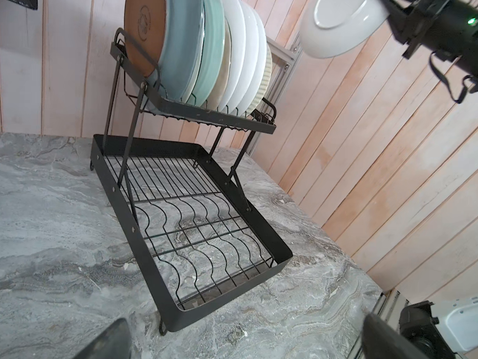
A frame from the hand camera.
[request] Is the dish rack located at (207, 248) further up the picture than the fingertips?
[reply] Yes.
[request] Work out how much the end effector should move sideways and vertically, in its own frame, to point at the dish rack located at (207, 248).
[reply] Left 7.5 cm and down 22.7 cm.
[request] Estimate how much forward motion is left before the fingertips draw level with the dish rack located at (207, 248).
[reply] 33.4 cm.
